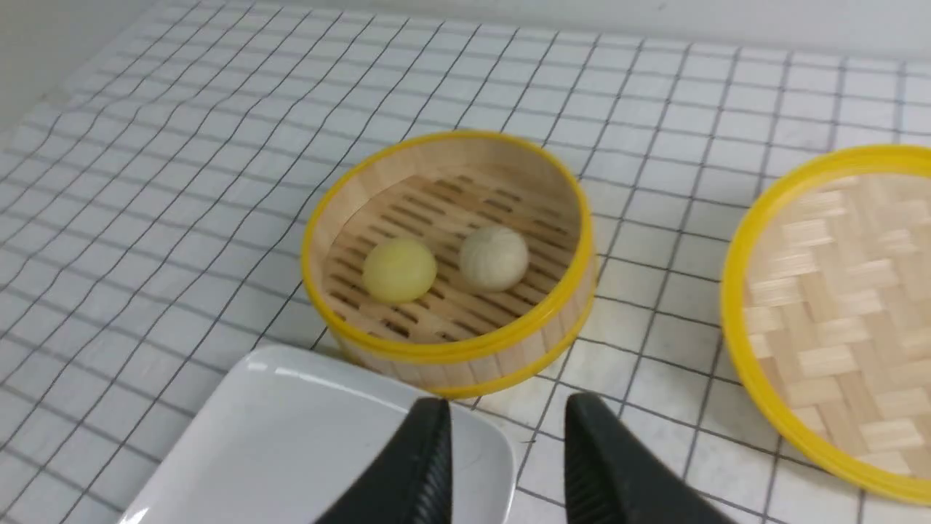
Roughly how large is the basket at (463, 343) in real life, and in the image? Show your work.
Physical span ≈ 20.8 cm
Edges: (309, 296), (592, 235)
Span in the image = √((592 - 309)² + (296 - 235)²) = 289 px
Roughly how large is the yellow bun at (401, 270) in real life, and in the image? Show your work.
Physical span ≈ 5.5 cm
Edges: (363, 270), (436, 270)
Span in the image = 436 - 363 = 73 px
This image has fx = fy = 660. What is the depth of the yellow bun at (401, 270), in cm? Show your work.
Distance from the camera = focal length · physical span / span in the image = 660 · 5.5 / 73 = 49.7 cm
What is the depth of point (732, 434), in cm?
42.7
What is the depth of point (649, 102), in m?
0.650
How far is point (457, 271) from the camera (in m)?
0.518
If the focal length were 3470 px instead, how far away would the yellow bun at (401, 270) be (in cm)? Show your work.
Distance from the camera = focal length · physical span / span in the image = 3470 · 5.5 / 73 = 261.4 cm
